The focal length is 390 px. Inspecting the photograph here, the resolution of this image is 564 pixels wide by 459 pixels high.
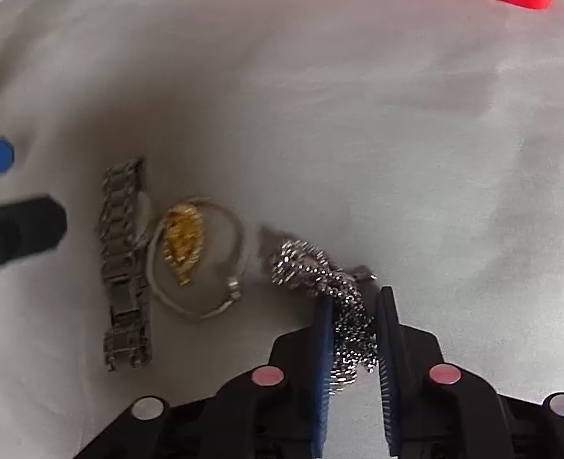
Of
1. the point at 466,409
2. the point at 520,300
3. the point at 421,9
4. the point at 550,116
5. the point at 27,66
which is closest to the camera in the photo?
the point at 466,409

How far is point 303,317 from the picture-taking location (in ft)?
0.423

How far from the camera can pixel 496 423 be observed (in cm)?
5.8

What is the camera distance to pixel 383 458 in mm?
104

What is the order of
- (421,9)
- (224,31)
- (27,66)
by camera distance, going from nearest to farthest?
1. (421,9)
2. (224,31)
3. (27,66)

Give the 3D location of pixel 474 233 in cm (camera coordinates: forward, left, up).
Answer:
(12.3, -6.6, -0.2)

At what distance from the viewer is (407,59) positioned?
160mm

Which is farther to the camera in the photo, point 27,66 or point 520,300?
point 27,66

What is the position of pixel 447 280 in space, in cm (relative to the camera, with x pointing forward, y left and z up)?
(12.0, -5.4, -1.7)

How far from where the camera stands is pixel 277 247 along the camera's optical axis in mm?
140

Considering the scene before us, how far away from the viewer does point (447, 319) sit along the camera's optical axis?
0.115 meters

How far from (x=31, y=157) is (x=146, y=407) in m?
0.200

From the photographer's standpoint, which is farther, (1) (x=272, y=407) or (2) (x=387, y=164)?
(2) (x=387, y=164)

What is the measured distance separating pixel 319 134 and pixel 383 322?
86mm

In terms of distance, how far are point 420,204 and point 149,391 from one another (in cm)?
12.1

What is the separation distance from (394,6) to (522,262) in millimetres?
148

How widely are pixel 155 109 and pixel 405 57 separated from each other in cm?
12.5

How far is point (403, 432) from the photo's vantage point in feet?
0.215

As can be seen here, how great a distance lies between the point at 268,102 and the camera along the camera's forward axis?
0.169 metres

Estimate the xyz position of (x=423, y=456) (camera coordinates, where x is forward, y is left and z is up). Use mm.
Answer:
(65, -26, -46)

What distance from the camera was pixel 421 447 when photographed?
6.4cm

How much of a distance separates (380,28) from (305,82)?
50mm

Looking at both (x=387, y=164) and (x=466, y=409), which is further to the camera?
(x=387, y=164)
